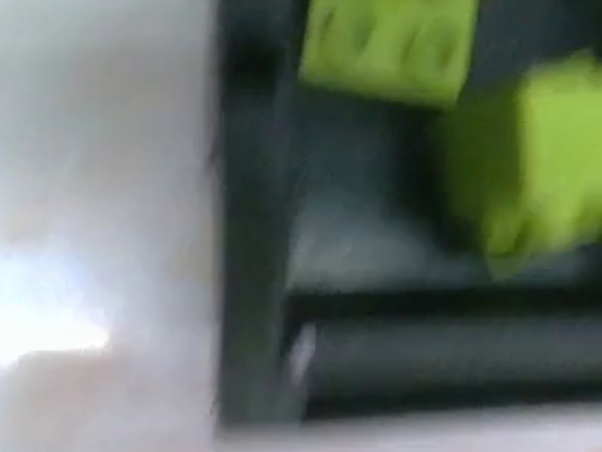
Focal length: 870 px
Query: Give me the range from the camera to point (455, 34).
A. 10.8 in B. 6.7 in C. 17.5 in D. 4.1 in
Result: B
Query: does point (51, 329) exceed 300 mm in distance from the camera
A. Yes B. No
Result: B
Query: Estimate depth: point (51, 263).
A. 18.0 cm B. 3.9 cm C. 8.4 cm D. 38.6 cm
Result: A
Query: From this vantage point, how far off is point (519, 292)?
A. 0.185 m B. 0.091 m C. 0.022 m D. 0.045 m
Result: A
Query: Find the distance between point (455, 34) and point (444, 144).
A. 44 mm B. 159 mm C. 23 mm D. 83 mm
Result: C
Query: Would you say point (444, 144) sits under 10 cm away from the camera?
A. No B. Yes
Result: A
